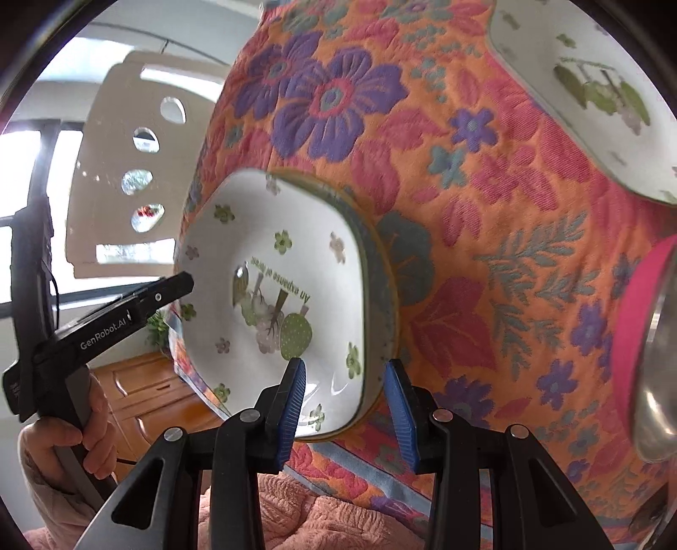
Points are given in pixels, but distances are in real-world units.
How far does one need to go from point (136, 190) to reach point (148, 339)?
136.0 centimetres

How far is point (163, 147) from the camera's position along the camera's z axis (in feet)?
0.892

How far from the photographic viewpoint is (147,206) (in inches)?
11.58

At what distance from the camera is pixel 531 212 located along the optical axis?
0.368 feet

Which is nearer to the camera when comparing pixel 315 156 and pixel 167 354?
pixel 315 156

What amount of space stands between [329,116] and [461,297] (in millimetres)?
157

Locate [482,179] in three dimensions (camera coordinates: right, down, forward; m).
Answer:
(0.082, -0.068, 0.122)

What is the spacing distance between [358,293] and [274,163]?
0.146m

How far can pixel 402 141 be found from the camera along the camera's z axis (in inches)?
5.53

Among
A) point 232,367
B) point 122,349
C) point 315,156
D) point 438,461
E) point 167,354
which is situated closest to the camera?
point 438,461

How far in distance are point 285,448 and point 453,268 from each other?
12.3 cm

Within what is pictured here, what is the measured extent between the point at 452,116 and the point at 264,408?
0.184m

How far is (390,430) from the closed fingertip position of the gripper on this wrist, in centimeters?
7.7

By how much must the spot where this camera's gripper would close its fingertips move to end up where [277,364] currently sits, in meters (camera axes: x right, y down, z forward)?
(-0.048, 0.012, 0.056)

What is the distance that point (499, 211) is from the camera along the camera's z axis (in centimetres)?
12.1

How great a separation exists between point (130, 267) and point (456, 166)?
426mm

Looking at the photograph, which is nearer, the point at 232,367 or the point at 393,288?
the point at 393,288

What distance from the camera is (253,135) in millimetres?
195

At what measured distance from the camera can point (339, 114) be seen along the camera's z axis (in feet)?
0.511

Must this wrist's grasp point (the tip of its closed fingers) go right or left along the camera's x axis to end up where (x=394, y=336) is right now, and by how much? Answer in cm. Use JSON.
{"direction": "right", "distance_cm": 2.5}

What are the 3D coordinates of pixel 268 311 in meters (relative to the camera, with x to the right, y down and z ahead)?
(-0.053, 0.010, 0.186)

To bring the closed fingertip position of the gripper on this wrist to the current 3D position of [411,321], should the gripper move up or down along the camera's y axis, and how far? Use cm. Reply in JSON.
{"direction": "up", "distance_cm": 2.2}

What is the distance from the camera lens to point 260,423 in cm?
7.3

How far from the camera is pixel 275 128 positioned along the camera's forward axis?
183 millimetres

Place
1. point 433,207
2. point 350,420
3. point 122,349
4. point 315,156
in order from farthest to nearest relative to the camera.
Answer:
point 122,349 > point 315,156 > point 433,207 > point 350,420

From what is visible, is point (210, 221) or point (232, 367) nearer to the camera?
point (210, 221)

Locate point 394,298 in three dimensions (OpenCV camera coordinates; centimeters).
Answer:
(2.6, 0.0, 12.5)
